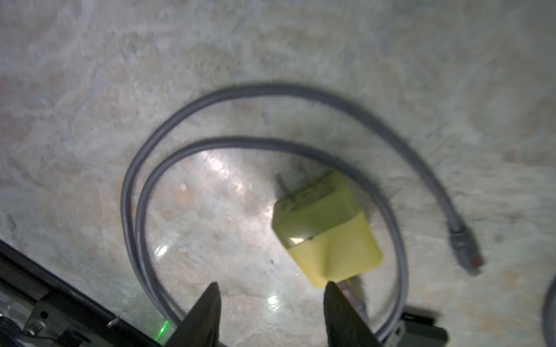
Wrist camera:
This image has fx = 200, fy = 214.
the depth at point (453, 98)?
96 mm

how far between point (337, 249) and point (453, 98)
86 mm

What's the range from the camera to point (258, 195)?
119 mm

